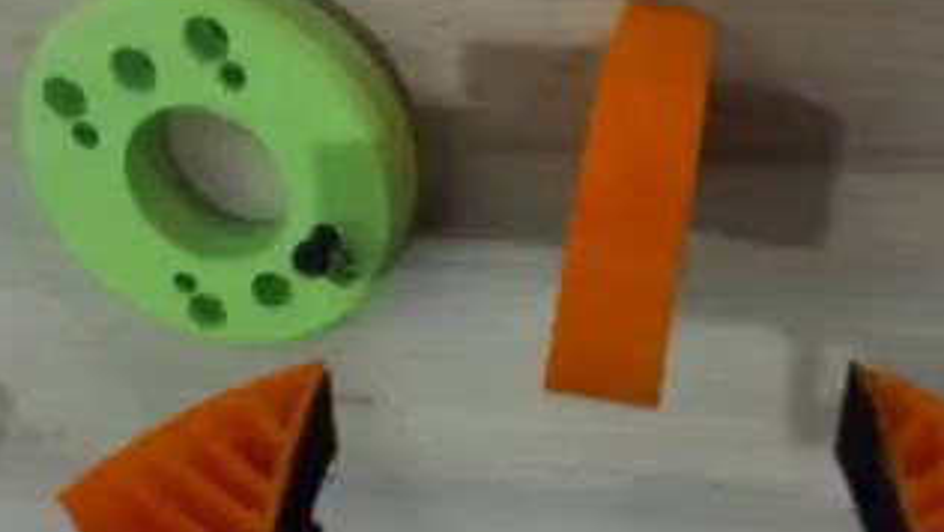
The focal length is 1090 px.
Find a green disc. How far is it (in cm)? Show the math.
Position in the image: (198, 37)
Edges: (49, 33), (388, 267)
Span in the image = sqrt((388 - 49)**2 + (267 - 33)**2) = 412 px
Actual span ~ 8.8 cm
Depth = focal length * actual span / span in the image = 1090 * 8.8 / 412 = 23.3 cm
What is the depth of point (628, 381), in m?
0.179
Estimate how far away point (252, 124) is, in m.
0.239
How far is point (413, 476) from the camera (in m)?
0.317
